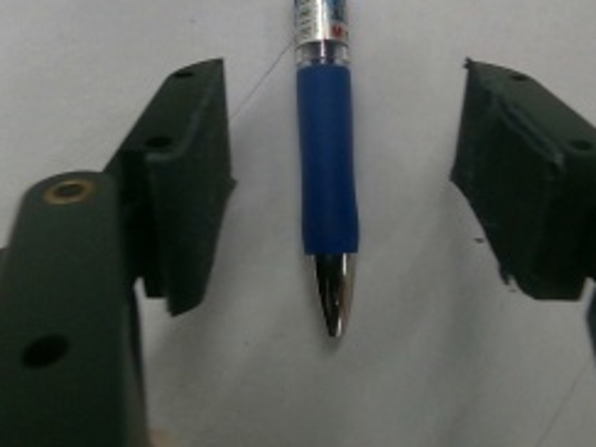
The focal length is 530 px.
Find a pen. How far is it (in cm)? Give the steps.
Position in the image: (329, 182)
Opposite edges: (298, 98), (349, 97)
Size in pixels = √((349 − 298)² + (98 − 97)²) = 51 px
Real size ≈ 1.1 cm
Depth = focal length × real size ÷ size in pixels = 530 × 1.1 ÷ 51 = 11.4 cm
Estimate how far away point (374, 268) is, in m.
0.113
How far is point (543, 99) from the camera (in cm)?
8.7
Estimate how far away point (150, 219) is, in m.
0.077
